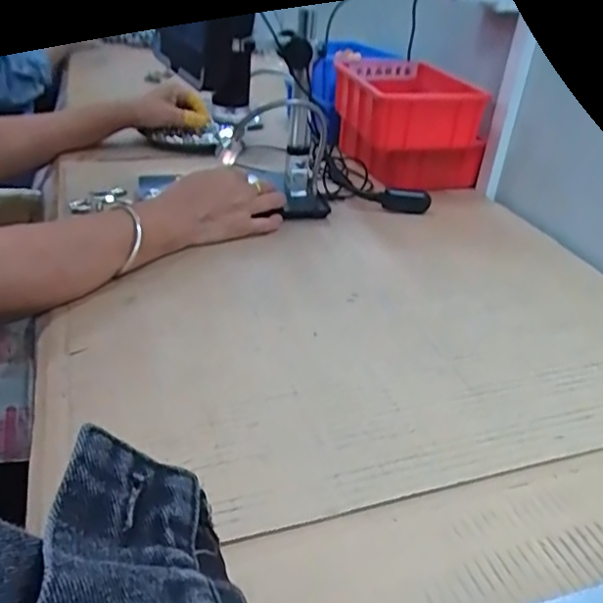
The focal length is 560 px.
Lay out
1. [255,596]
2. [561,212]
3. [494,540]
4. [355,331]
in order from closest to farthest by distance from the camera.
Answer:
[255,596] → [494,540] → [355,331] → [561,212]

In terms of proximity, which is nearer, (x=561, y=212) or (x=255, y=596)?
(x=255, y=596)

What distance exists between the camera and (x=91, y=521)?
0.169 metres

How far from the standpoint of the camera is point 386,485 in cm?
31.9

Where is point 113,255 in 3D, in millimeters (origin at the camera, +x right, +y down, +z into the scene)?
(-153, -37, 459)

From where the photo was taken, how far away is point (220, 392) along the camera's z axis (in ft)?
1.202

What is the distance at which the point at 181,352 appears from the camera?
15.33 inches

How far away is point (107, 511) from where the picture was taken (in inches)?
6.81

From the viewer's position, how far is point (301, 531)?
0.291m

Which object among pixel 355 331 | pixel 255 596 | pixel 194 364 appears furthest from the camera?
pixel 355 331

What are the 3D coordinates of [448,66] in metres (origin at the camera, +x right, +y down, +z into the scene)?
(0.202, -0.323, 0.775)

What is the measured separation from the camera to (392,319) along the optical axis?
0.458m

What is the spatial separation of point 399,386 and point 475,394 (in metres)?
0.052

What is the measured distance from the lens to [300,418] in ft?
1.161

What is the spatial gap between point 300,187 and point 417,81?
24.9 centimetres

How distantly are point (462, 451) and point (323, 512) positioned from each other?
0.098 meters

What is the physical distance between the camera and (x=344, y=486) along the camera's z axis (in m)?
0.315

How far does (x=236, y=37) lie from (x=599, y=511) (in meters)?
0.453

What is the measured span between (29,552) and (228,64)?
1.442ft

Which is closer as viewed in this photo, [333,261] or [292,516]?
[292,516]

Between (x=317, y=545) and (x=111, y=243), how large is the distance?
0.962 ft

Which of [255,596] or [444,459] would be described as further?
[444,459]

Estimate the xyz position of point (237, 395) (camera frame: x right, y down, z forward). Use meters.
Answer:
(-0.041, 0.061, 0.365)
